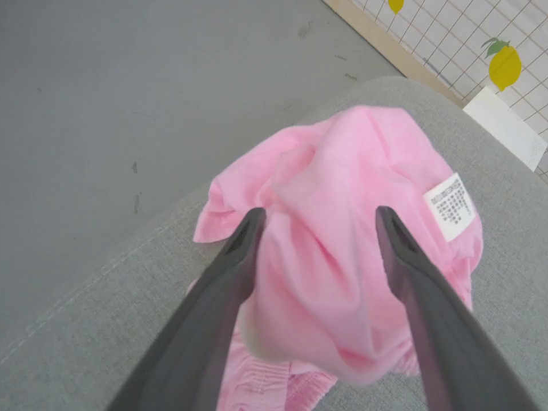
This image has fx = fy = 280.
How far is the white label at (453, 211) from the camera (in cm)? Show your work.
Actual size ≈ 2.4 cm
Edges: (440, 184), (463, 231)
Size in pixels = sqrt((463 - 440)^2 + (231 - 184)^2) = 52 px
Distance from the camera = focal length * actual size / size in pixels = 280 * 2.4 / 52 = 12.9 cm
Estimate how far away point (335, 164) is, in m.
0.115
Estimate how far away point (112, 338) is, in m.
0.156
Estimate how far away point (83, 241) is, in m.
0.480
